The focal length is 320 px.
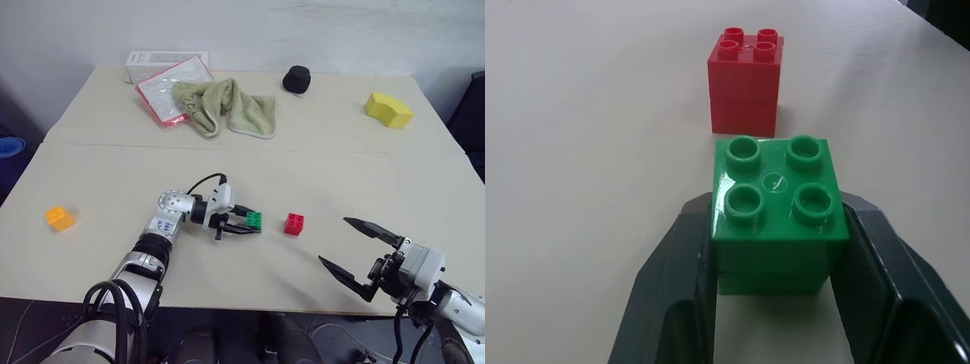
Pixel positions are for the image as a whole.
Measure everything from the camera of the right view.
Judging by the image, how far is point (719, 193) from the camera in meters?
0.080

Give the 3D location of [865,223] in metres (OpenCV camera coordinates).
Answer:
(0.031, 0.009, 0.072)

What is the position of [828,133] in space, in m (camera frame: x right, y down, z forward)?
(0.051, -0.025, 0.161)

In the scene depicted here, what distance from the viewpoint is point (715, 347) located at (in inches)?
3.36

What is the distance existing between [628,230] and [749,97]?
0.078 meters

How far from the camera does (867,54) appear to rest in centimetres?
22.3

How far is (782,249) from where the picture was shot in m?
0.075

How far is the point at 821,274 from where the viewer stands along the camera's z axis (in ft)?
0.288

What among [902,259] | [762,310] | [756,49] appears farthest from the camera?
[756,49]

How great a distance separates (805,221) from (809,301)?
1.30 inches

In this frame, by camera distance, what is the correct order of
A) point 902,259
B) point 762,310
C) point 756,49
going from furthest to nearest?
1. point 756,49
2. point 762,310
3. point 902,259

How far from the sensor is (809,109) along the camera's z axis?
176mm

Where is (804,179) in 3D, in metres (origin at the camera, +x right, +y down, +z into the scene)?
(0.019, -0.001, 0.082)

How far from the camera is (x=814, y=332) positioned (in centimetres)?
8.6

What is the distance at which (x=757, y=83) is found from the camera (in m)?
0.141

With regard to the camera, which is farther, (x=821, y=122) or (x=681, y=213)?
(x=821, y=122)

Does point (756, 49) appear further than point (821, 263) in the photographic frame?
Yes

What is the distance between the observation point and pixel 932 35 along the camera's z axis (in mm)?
248

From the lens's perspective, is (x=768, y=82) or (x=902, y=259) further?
(x=768, y=82)

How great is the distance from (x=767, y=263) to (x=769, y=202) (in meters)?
0.016

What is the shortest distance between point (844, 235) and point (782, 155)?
0.027m
